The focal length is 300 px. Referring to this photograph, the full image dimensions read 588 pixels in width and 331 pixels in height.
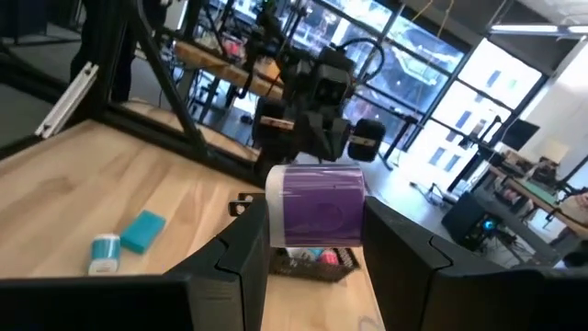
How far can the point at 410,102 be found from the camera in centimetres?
445.1

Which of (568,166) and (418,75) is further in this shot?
(418,75)

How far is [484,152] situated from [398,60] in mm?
1700

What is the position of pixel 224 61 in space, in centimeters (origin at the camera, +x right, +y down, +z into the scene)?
(-35.1, -52.6, 154.5)

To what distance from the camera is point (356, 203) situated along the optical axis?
0.10 metres

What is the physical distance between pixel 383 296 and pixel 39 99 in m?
0.70

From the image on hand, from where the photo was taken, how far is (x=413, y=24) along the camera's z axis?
402.6cm

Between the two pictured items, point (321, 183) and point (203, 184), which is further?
point (203, 184)

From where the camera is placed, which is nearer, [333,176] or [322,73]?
[333,176]

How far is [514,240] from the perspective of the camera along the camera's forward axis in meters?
3.03

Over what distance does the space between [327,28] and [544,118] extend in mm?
3371

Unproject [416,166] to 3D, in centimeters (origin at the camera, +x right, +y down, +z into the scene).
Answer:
(185.7, 6.5, 444.4)

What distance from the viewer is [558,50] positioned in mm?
4098

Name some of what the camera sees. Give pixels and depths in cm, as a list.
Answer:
- lilac disc [315, 204]: 10.6 cm

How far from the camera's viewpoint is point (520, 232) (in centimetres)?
280.3

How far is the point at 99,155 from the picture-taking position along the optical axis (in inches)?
19.55

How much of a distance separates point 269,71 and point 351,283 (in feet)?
4.48

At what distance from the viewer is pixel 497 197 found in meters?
3.36
